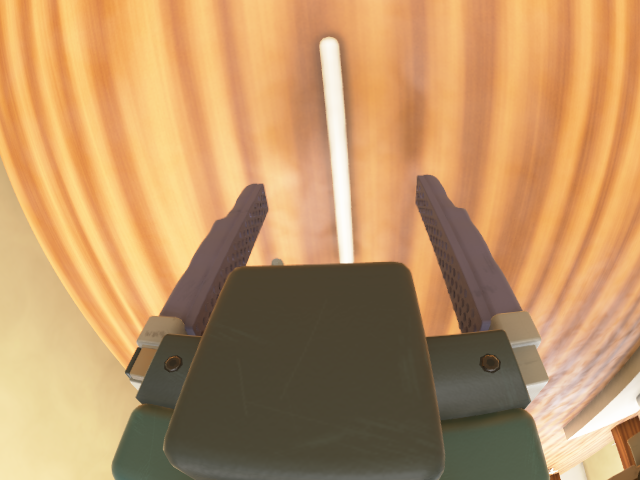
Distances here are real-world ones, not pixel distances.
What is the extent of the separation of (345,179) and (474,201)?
3.75 inches

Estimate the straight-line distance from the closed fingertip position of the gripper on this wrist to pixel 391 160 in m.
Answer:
0.051

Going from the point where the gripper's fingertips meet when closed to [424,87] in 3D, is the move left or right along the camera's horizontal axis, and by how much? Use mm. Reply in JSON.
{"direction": "right", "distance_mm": 51}

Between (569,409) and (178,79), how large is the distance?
0.772m

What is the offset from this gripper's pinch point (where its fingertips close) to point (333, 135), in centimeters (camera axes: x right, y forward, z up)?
(-0.3, 1.1, 3.6)

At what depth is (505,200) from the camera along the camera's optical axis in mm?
202

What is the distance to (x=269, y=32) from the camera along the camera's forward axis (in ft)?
0.504

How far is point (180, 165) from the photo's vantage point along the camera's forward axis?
206 millimetres

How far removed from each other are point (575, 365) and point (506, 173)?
35.9cm

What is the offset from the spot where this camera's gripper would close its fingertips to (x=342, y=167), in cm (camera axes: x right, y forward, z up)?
(0.3, 2.2, 1.9)

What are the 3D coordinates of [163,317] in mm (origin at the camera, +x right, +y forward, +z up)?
(-46, 84, -23)

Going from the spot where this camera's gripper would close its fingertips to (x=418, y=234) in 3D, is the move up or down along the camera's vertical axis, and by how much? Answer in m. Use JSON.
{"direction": "down", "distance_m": 0.022}

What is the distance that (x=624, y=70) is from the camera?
128 millimetres

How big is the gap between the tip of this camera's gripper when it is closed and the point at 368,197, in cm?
5.0

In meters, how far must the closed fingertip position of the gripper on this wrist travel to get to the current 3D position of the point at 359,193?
0.046

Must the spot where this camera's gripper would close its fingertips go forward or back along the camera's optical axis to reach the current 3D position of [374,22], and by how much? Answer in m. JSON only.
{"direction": "back", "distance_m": 0.020}

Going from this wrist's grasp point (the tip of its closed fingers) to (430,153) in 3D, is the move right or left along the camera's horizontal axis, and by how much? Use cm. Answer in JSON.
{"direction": "right", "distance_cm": 6.0}

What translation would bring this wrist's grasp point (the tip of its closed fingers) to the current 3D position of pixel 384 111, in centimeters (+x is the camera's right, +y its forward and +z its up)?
(2.8, 1.0, 5.2)

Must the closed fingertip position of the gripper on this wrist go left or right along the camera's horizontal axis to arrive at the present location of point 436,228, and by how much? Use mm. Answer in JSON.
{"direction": "right", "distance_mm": 37}

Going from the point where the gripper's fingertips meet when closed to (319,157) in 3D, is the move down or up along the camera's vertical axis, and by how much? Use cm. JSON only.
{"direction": "up", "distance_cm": 2.7}
